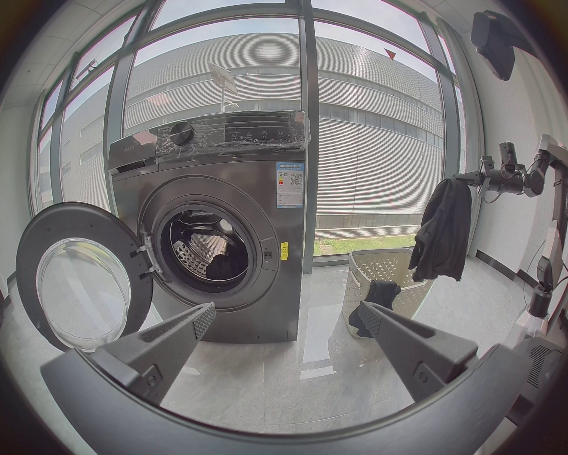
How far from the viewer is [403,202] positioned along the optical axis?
3.660ft

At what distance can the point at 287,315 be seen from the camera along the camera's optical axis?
1.699 ft

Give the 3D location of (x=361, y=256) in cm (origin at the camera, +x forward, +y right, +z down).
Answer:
(68.9, 37.6, 13.9)

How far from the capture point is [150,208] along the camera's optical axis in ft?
1.17

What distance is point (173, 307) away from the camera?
473 mm

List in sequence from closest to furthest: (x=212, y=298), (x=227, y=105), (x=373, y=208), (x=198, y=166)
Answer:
(x=198, y=166) < (x=212, y=298) < (x=227, y=105) < (x=373, y=208)

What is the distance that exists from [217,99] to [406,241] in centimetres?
198.7

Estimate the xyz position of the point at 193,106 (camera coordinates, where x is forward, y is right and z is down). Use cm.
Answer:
(77.4, -61.0, -81.6)

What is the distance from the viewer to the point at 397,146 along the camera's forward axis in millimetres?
943

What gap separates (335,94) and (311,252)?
108.9cm

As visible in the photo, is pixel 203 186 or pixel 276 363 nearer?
pixel 203 186

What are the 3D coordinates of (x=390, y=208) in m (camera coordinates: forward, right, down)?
(1.121, 0.888, -0.157)

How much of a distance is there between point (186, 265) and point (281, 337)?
48.5cm

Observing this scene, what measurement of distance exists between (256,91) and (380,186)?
110.9cm

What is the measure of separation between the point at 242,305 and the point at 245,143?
1.622 feet

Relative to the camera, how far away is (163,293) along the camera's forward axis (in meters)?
0.45

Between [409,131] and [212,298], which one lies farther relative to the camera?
[409,131]

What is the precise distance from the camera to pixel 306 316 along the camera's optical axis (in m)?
0.74

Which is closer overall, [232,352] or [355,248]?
[232,352]

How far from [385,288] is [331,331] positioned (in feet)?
1.23

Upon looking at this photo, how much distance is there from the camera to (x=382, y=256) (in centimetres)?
68.9

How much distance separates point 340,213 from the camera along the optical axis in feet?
3.59

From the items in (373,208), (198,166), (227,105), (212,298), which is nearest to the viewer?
(198,166)
